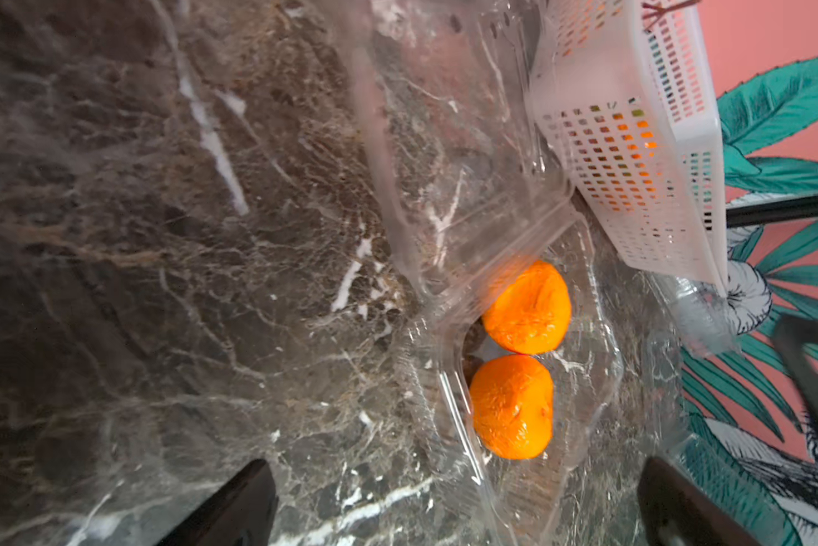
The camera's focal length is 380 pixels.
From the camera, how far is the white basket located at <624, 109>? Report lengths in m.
0.266

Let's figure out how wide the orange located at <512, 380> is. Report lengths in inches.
1.8

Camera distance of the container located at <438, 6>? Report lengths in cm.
25.2

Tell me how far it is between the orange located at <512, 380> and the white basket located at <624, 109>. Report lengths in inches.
7.6

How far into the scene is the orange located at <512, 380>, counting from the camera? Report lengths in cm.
21.5

